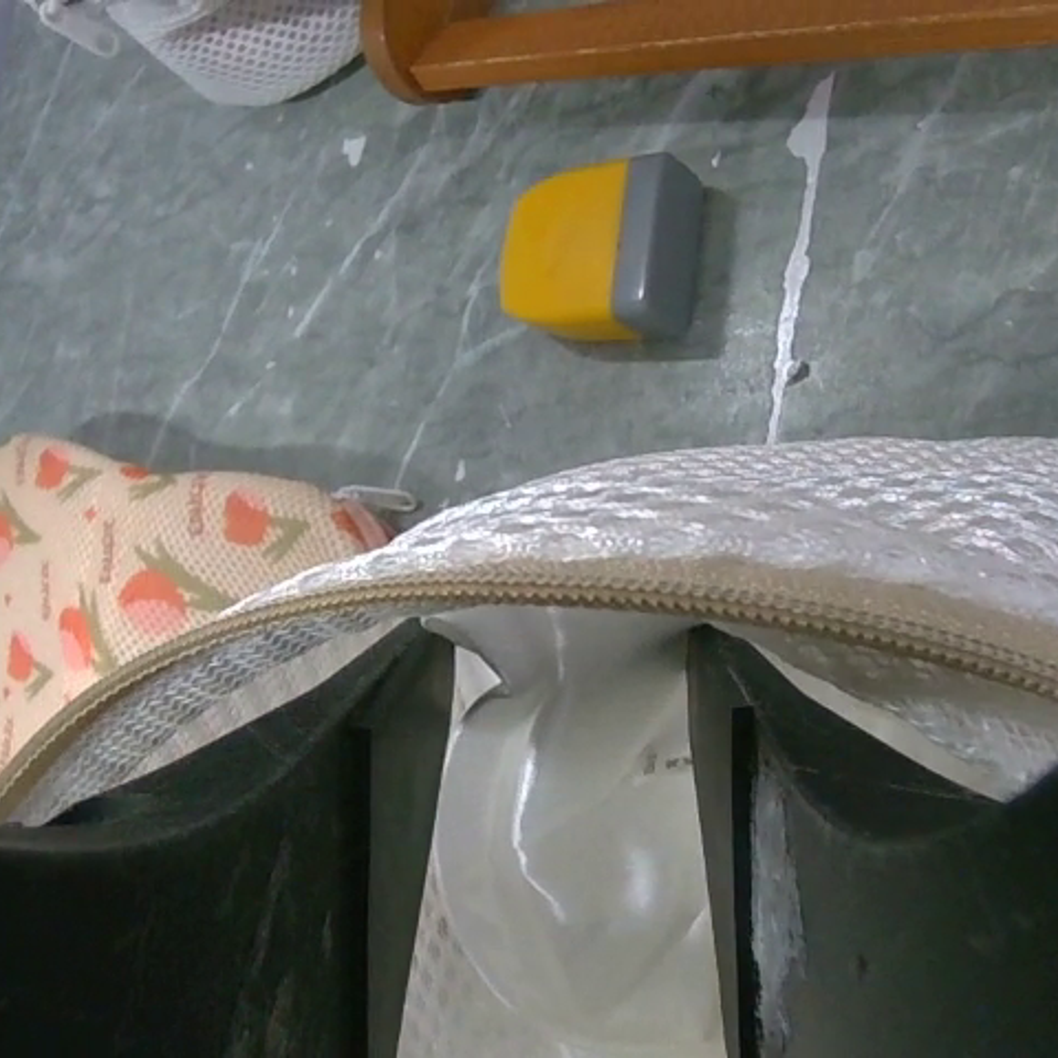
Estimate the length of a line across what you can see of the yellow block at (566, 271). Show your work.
Physical size ≈ 4.3 cm
Opposite edges: (560, 174), (571, 337)
Apparent size = √((571 − 560)² + (337 − 174)²) = 163 px
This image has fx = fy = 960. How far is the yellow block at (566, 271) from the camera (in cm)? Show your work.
Depth = focal length × physical size ÷ apparent size = 960 × 4.3 ÷ 163 = 25.3 cm
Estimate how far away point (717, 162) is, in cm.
25.2
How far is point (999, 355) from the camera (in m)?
0.204
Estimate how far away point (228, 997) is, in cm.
6.3
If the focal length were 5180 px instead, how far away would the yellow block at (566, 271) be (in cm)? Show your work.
Depth = focal length × physical size ÷ apparent size = 5180 × 4.3 ÷ 163 = 136.7 cm
